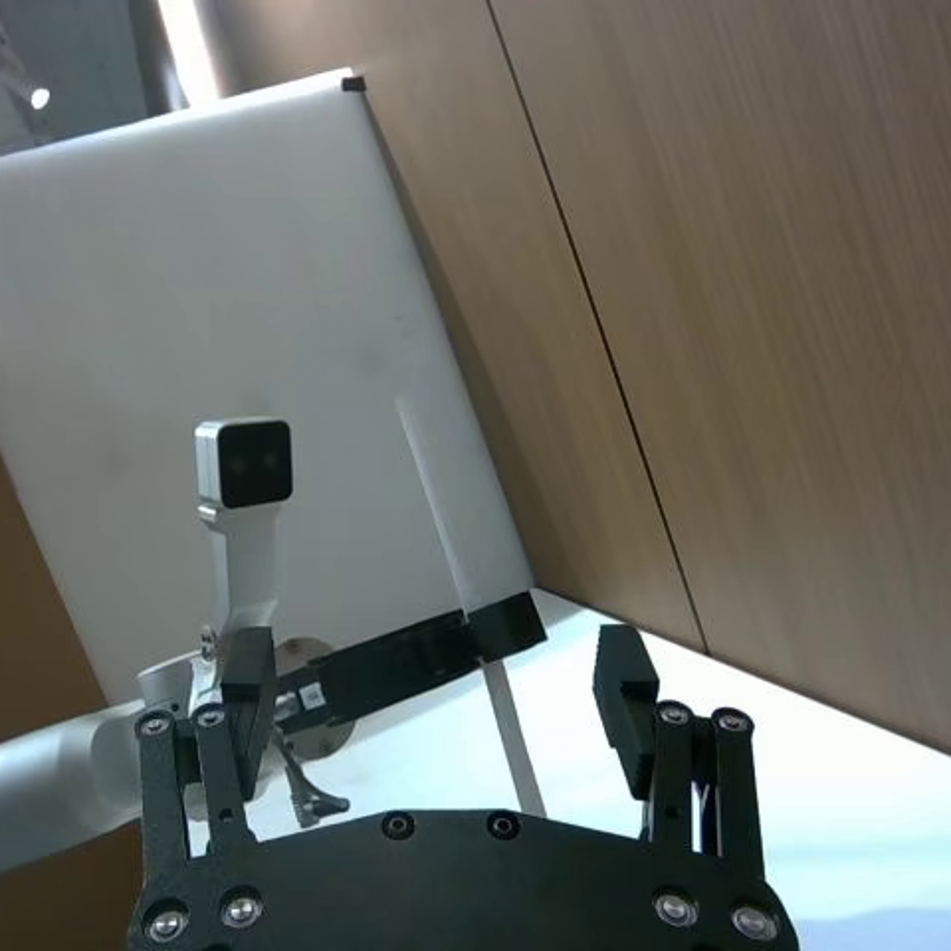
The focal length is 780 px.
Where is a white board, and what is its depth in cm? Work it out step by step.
Pixel: (151, 278)
Opposite edges: (4, 459), (434, 308)
Apparent size = √((434 − 4)² + (459 − 308)²) = 456 px
True size ≈ 52.9 cm
Distance = focal length × true size / apparent size = 780 × 52.9 / 456 = 90.5 cm
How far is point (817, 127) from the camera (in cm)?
37.3
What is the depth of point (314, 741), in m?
0.357
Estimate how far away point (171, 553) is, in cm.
89.5
